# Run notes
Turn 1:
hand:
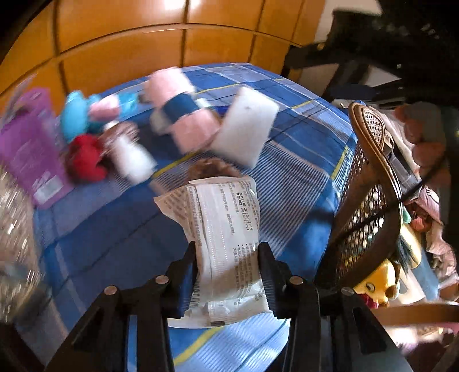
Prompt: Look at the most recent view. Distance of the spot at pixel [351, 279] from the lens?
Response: 18.1 centimetres

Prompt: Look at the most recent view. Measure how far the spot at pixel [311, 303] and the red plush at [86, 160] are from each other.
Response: 22.3 centimetres

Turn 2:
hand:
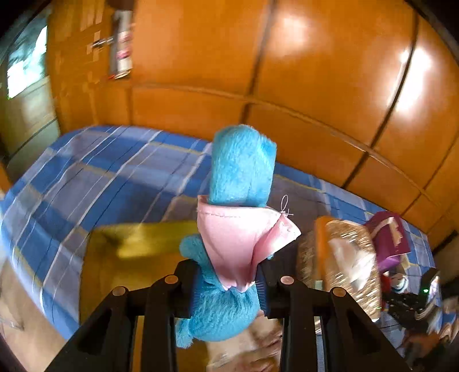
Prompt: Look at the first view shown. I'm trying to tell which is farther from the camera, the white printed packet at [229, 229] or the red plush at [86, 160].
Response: The red plush

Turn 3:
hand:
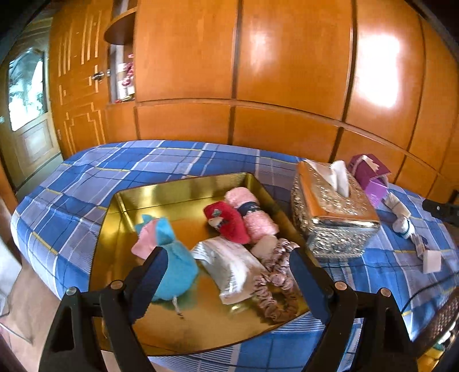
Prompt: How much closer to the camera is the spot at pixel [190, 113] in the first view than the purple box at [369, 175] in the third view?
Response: 7.1 centimetres

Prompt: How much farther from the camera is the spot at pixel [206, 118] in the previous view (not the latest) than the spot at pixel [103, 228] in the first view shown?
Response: 33.1 centimetres

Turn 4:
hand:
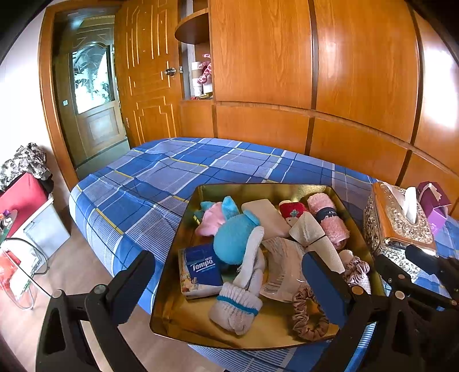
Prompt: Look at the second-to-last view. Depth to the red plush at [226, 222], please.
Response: 26.1 centimetres

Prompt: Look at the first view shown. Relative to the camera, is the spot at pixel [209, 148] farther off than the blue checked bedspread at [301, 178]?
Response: No

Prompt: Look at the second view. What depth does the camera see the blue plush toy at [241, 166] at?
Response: 8.9 centimetres

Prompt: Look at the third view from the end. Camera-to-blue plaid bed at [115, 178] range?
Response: 35.8 centimetres

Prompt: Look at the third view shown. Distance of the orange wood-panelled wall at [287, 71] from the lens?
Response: 42.1 centimetres

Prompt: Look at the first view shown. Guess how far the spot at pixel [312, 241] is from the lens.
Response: 16.8 centimetres

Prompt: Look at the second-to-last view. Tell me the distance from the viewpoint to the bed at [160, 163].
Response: 48.2 centimetres

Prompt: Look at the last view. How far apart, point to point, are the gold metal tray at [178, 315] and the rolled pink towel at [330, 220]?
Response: 27.7 centimetres

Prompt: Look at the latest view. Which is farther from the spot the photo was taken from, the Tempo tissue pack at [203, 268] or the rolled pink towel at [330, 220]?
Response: The rolled pink towel

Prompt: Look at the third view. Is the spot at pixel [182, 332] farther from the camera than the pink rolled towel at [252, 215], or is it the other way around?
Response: The pink rolled towel at [252, 215]

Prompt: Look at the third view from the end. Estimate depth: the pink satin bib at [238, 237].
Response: 9.1 centimetres

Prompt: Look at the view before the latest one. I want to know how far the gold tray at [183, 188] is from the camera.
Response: 33.6 centimetres

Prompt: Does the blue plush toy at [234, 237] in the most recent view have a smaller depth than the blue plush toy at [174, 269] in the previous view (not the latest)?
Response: No

